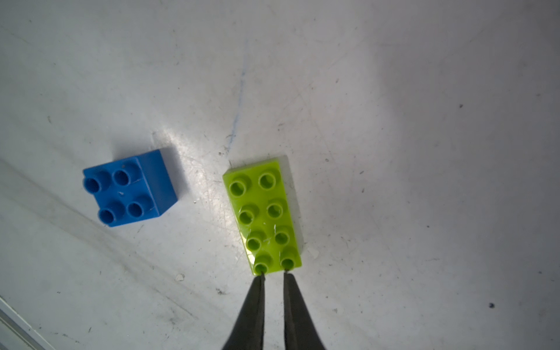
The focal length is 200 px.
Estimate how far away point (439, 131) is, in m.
0.11
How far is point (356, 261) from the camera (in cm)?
12.7
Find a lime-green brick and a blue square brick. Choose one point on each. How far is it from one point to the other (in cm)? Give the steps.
Lime-green brick: pixel (262, 216), depth ≈ 11.0 cm
Blue square brick: pixel (130, 187), depth ≈ 9.9 cm
Offset in the image plane ≈ 6.8 cm
Depth offset = 11.0 - 9.9 = 1.1 cm
Straight-line distance = sqrt(offset in the image plane^2 + depth offset^2) = sqrt(6.8^2 + 1.1^2) = 6.9 cm
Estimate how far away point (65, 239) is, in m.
0.13
